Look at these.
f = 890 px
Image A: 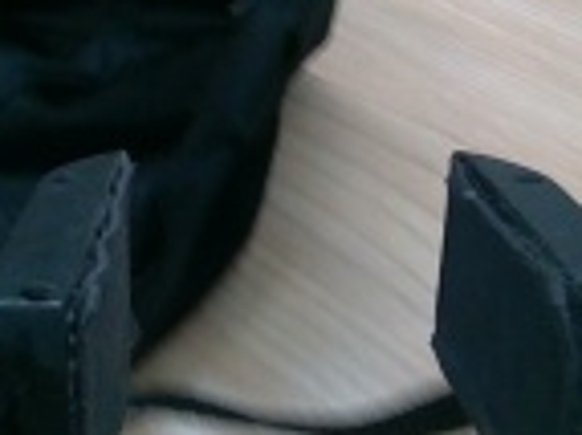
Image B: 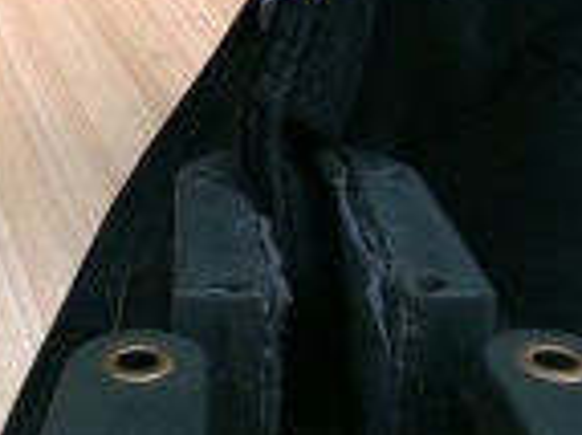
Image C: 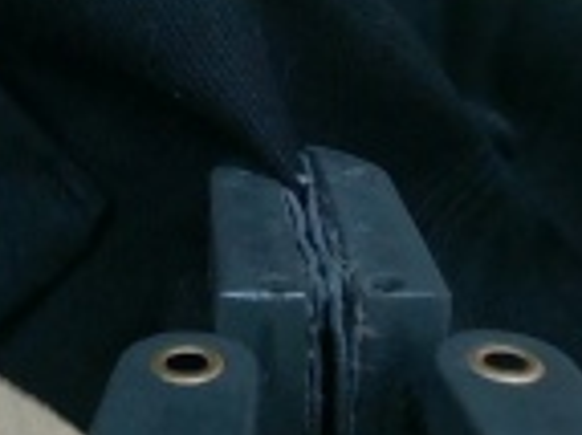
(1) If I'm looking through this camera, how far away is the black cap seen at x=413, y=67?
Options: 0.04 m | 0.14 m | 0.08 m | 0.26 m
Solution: 0.14 m
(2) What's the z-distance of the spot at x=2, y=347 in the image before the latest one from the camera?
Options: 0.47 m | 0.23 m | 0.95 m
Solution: 0.23 m
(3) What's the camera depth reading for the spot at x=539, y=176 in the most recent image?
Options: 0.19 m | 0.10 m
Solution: 0.19 m
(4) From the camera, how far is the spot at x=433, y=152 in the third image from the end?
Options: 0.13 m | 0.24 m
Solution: 0.24 m
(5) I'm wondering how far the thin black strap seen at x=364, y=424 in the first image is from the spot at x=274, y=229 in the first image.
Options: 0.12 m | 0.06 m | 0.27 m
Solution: 0.06 m
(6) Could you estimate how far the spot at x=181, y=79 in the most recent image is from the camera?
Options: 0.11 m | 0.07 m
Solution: 0.11 m
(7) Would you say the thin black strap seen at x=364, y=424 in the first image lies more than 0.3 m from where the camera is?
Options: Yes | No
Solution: No
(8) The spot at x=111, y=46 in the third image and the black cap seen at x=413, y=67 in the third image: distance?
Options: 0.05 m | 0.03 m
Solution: 0.05 m
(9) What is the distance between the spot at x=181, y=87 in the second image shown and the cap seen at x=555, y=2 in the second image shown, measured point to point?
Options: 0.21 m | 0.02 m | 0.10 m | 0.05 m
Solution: 0.21 m
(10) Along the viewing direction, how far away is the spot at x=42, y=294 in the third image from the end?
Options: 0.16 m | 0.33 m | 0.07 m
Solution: 0.07 m
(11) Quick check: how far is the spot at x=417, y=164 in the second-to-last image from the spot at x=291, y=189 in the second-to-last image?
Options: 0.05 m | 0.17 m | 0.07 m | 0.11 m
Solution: 0.05 m
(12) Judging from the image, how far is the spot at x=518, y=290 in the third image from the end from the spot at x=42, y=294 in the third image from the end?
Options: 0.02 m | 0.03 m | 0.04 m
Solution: 0.04 m
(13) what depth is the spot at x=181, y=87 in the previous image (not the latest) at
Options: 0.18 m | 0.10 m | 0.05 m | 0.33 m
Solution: 0.33 m
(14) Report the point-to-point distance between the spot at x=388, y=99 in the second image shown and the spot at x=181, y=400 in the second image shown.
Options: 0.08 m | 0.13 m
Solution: 0.08 m
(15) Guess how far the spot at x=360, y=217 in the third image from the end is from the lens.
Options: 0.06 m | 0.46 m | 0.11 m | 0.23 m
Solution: 0.23 m
